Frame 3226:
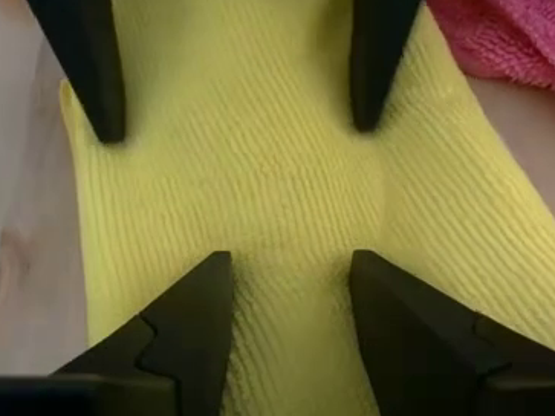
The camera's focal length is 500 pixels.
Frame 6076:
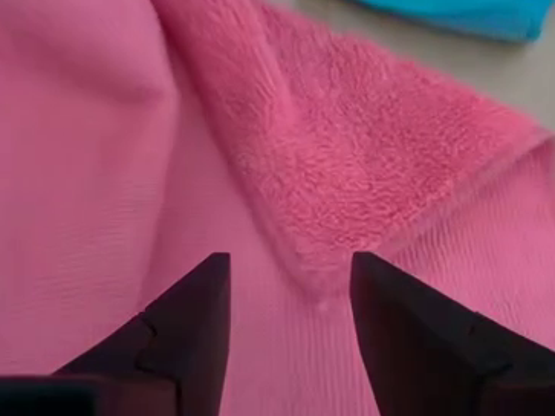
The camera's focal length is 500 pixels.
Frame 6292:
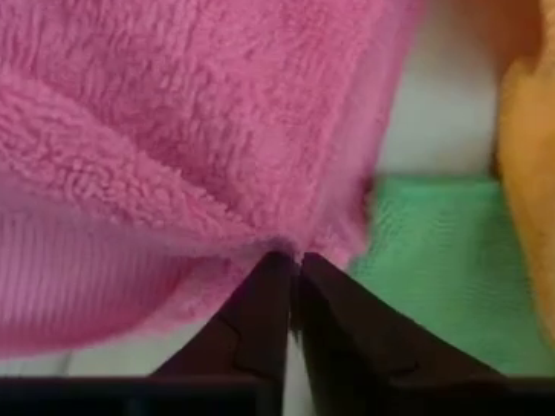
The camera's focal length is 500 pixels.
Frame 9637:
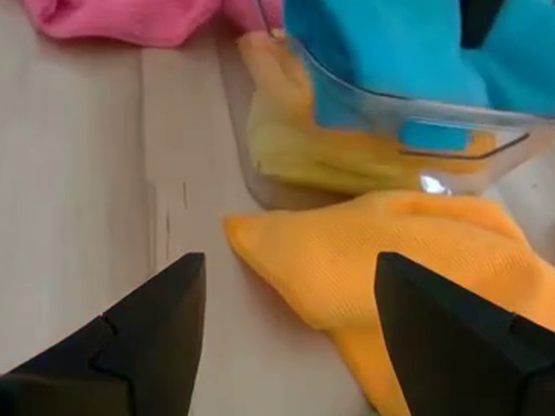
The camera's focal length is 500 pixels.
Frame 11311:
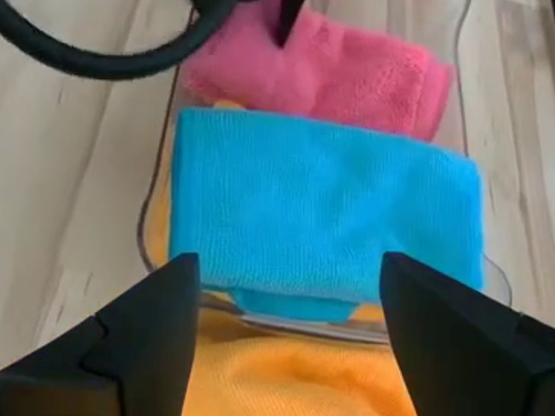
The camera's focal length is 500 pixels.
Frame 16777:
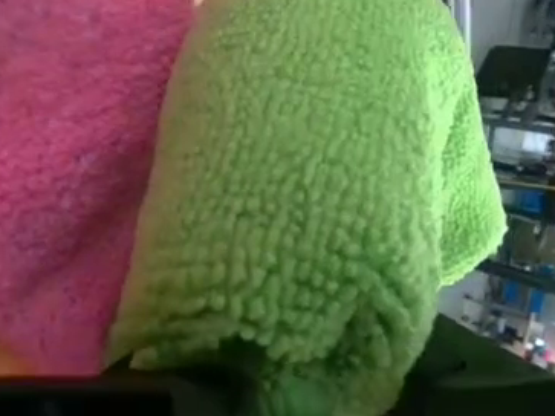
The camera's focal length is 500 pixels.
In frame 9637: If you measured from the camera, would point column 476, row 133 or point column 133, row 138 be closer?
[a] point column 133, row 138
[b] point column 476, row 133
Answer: b
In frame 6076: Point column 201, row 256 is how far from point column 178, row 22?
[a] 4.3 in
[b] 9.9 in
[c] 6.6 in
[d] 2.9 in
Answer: d
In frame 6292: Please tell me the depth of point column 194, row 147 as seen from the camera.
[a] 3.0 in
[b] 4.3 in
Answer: b
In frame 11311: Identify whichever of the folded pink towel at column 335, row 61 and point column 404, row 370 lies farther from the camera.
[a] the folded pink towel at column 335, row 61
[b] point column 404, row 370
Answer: a
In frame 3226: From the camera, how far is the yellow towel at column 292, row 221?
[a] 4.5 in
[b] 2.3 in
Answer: a
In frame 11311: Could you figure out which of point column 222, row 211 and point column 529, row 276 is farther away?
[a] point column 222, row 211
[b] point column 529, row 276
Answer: b
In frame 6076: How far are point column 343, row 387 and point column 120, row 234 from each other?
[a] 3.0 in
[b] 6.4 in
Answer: a
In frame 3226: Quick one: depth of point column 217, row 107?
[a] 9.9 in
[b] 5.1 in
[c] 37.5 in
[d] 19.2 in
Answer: b
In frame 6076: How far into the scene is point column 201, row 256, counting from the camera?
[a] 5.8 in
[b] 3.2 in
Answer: a
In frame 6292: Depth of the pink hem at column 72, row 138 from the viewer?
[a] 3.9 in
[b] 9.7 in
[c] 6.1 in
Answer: a
